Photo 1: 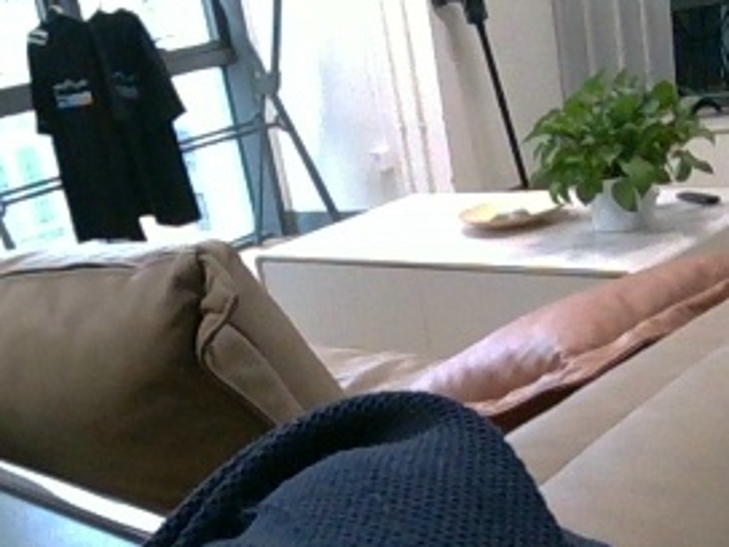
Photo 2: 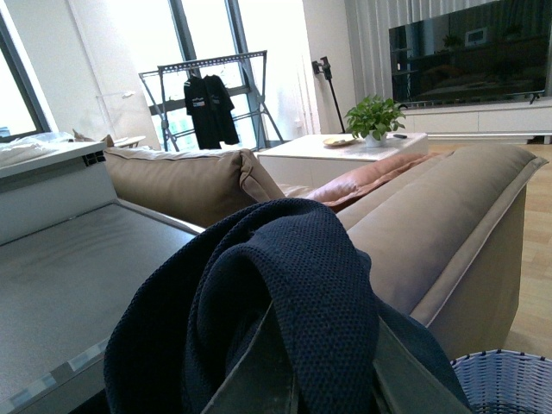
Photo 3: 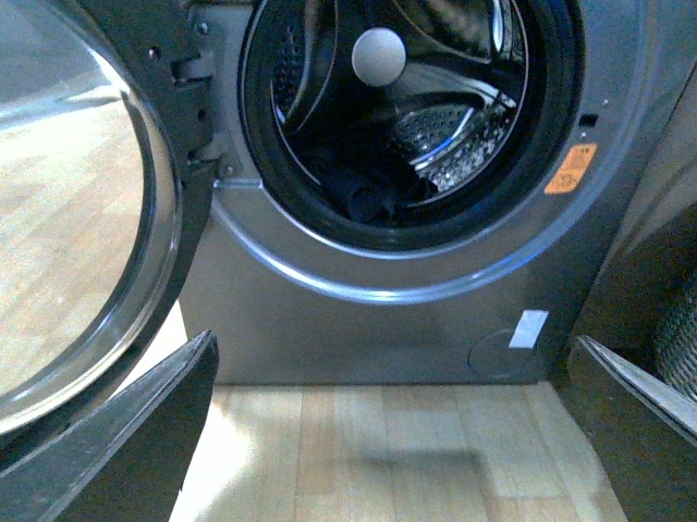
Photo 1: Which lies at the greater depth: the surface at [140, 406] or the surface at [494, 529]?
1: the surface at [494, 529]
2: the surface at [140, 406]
2: the surface at [140, 406]
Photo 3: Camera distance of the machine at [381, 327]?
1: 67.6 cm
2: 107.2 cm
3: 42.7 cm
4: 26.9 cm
1: 67.6 cm
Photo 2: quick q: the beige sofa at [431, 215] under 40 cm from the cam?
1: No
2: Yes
1: No
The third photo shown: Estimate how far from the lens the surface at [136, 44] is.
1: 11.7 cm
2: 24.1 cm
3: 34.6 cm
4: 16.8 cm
3: 34.6 cm
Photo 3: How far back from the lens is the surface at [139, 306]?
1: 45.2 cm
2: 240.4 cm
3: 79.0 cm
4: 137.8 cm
1: 45.2 cm
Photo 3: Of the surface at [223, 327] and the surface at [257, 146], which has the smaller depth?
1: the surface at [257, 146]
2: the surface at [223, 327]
1: the surface at [257, 146]
